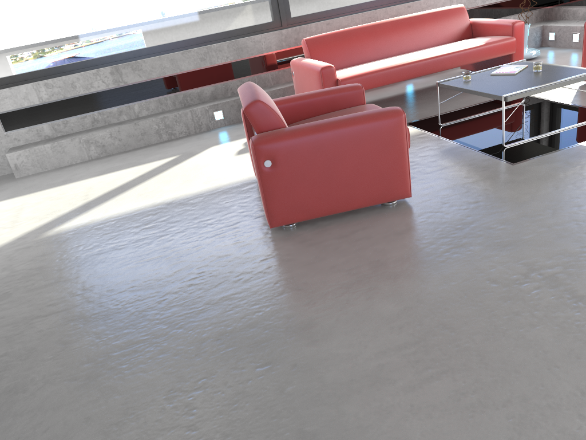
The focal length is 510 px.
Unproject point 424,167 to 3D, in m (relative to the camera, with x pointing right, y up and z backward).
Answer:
(1.07, 0.43, -4.12)

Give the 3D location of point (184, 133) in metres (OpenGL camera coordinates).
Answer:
(-1.37, 1.09, -6.41)

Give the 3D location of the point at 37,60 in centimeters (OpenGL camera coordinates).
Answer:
(-303, 189, -601)

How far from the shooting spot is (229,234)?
3.61 m

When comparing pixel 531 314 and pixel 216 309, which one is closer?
pixel 531 314

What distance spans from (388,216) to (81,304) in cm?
203

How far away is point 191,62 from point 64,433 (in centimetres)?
519

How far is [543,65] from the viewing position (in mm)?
4766

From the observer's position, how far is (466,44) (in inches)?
230

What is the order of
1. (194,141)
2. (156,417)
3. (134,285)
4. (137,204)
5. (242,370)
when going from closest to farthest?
(156,417) < (242,370) < (134,285) < (137,204) < (194,141)

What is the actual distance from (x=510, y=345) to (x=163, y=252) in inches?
90.7

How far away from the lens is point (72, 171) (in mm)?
5833

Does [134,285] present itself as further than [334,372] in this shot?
Yes

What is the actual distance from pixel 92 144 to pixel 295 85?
2.56m

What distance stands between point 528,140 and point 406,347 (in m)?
2.77

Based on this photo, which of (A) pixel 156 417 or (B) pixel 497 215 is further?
(B) pixel 497 215

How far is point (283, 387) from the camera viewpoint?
7.10ft

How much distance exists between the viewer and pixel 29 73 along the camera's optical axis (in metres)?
5.98

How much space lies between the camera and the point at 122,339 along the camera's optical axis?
105 inches

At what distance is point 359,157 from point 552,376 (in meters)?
1.81

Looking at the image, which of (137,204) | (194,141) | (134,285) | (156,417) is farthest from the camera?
(194,141)

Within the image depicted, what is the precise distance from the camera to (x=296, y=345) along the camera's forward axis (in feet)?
7.87

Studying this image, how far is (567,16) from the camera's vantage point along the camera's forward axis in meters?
7.52
